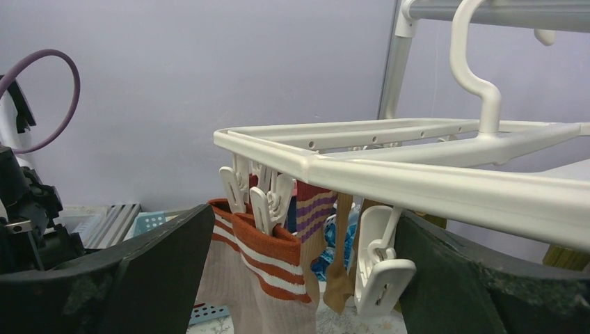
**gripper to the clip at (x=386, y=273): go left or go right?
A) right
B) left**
A

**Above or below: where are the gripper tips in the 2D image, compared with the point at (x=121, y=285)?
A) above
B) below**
A

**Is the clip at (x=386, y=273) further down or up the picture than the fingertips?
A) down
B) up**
A

